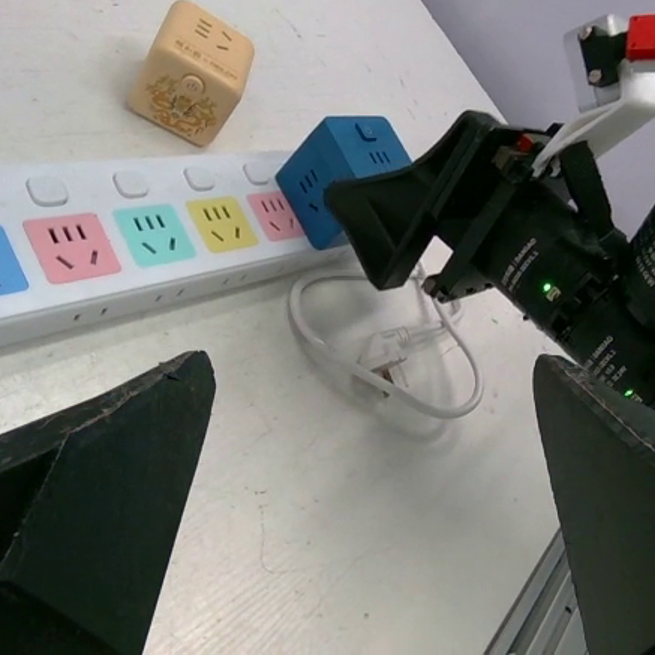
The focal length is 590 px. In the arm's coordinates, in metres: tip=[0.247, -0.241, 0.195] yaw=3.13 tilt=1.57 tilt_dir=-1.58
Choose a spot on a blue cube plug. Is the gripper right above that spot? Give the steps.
Blue cube plug: at (348, 146)
Where the gripper would land: (132, 538)
Gap right in the picture ≈ 0.035 m
Gap up in the picture ≈ 0.208 m
Picture right, in the arm's axes = (cos(yaw), sin(yaw)) = (cos(3.13), sin(3.13)) = (-1.000, 0.012)
Picture up, in the arm's axes = (-sin(yaw), cos(yaw)) = (-0.012, -1.000)
Move = gap right × picture right + gap up × picture up = 0.035 × (-1.000, 0.012) + 0.208 × (-0.012, -1.000) = (-0.037, -0.208) m
Goal = tip + move = (0.247, -0.241) + (-0.037, -0.208) = (0.210, -0.449) m
Distance to move = √((-0.037)² + (-0.208)²) = 0.211 m
Lined up (within 0.02 m)? 0.211 ≥ 0.02, so no
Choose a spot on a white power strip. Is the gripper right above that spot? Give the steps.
White power strip: at (15, 273)
Where the gripper would land: (132, 538)
Gap right in the picture ≈ -0.087 m
Gap up in the picture ≈ 0.084 m
Picture right, in the arm's axes = (cos(yaw), sin(yaw)) = (cos(3.13), sin(3.13)) = (-1.000, 0.012)
Picture up, in the arm's axes = (-sin(yaw), cos(yaw)) = (-0.012, -1.000)
Move = gap right × picture right + gap up × picture up = -0.087 × (-1.000, 0.012) + 0.084 × (-0.012, -1.000) = (0.086, -0.085) m
Goal = tip + move = (0.247, -0.241) + (0.086, -0.085) = (0.333, -0.326) m
Distance to move = √(0.086² + (-0.085)²) = 0.121 m
Lined up (within 0.02 m)? 0.121 ≥ 0.02, so no
